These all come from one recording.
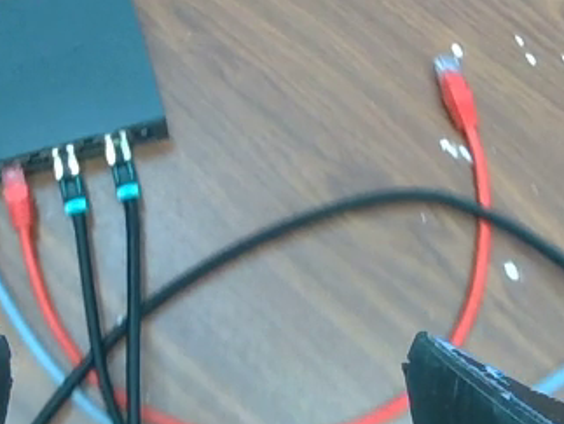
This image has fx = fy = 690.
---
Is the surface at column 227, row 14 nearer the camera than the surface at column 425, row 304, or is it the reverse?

The surface at column 425, row 304

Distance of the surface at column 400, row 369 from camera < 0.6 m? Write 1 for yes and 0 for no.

1

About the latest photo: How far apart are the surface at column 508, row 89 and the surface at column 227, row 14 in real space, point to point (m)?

0.168 m

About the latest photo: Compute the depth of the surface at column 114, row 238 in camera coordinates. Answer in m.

0.359 m

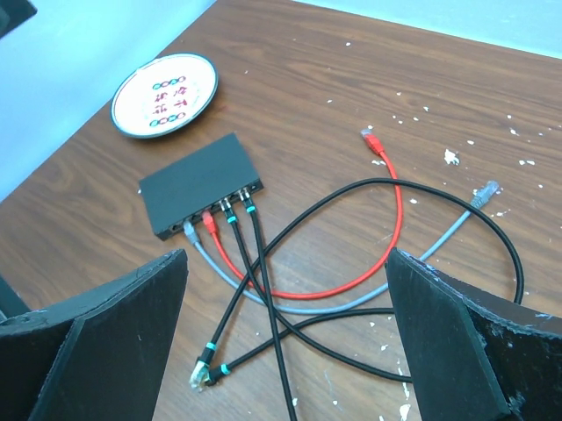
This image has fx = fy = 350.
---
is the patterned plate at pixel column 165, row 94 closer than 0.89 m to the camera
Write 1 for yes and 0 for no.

1

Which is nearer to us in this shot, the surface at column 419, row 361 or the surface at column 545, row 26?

The surface at column 419, row 361

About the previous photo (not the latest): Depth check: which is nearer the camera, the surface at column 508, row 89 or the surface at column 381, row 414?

The surface at column 381, row 414

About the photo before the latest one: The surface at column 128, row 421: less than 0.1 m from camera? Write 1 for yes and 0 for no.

0

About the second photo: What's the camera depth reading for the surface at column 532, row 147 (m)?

0.428 m

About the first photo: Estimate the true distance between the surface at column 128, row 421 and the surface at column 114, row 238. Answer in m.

0.100 m

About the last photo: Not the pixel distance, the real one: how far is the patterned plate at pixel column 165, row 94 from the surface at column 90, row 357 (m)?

0.616 m

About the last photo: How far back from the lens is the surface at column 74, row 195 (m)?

0.552 m

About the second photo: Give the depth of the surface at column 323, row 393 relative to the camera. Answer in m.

0.346 m

